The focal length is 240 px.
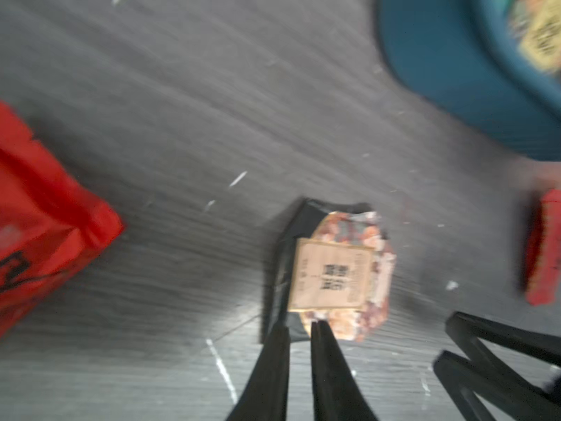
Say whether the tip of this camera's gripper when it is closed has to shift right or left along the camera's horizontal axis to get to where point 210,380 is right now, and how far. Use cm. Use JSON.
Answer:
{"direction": "left", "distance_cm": 4.0}

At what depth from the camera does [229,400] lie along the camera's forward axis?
12.6 cm

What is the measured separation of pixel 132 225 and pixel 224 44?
0.285 feet

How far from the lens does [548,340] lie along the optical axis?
0.117 meters

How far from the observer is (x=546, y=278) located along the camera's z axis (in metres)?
0.215

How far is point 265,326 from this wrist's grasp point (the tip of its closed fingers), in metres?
0.037

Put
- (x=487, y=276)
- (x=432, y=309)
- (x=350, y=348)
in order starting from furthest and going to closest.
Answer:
(x=487, y=276) → (x=432, y=309) → (x=350, y=348)

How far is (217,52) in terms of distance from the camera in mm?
109

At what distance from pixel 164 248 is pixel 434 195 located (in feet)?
0.578

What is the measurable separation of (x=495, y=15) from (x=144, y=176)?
0.147m

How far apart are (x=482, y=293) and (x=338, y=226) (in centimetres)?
16.9

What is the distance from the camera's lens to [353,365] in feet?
0.506

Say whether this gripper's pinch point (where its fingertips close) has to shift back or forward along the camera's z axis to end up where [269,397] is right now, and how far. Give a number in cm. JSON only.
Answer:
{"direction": "back", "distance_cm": 3.6}

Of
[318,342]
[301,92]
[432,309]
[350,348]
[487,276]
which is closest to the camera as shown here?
[318,342]

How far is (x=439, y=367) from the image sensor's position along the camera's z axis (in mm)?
121

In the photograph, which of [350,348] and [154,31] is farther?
[350,348]

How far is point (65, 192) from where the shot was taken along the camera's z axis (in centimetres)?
8.5

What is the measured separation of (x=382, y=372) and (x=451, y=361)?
6.1cm

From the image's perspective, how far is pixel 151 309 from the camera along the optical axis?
0.109 metres

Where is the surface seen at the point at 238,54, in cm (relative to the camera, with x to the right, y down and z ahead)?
(-2.0, -7.0, 11.2)

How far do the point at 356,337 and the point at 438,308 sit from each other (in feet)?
0.269

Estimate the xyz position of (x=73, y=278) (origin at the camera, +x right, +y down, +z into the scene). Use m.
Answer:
(-0.081, 0.025, 0.099)

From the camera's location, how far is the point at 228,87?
4.41 inches

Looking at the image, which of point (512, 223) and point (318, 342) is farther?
point (512, 223)

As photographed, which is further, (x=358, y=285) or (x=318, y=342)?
(x=358, y=285)

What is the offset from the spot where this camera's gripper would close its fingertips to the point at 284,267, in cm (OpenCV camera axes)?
(-0.4, -1.9, 3.2)

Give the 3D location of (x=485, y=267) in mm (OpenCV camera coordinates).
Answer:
(179, 46, 196)
